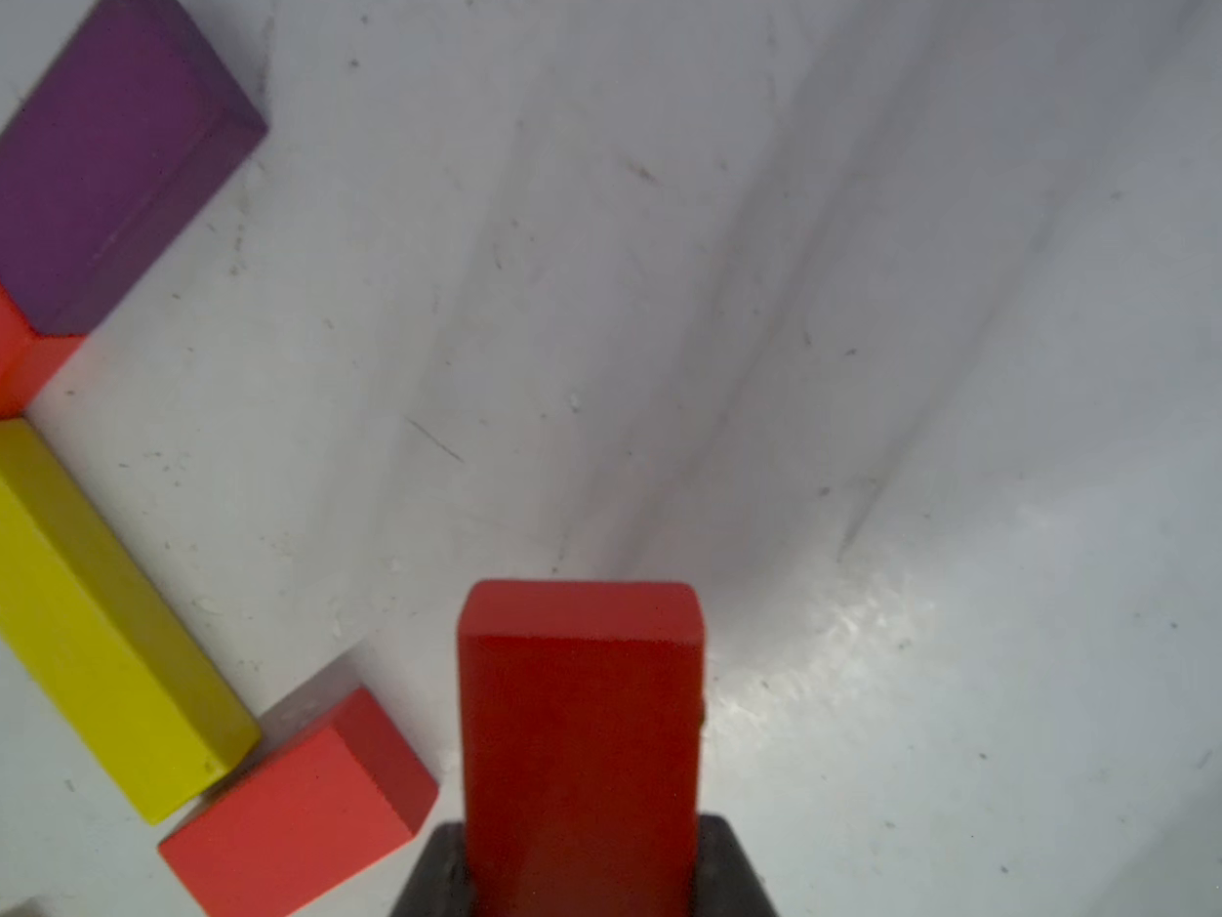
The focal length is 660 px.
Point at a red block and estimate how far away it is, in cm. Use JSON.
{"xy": [336, 798], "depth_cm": 14.1}
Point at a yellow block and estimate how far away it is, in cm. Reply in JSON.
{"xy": [11, 525], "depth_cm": 14.3}
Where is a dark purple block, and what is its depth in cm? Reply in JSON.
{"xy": [134, 131], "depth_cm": 11.9}
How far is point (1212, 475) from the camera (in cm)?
11.2
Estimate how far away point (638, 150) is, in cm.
11.8
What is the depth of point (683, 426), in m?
0.127
